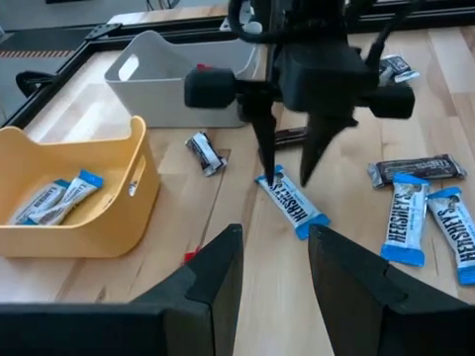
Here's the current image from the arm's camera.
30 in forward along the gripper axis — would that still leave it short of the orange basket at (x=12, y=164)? No.
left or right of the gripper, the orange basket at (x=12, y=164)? left
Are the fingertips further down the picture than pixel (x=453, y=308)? No.
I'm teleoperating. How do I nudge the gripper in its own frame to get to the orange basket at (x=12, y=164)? 11.5 in to the left; 2.2 in down; 10.5 in forward.
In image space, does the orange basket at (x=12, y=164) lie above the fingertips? Yes.
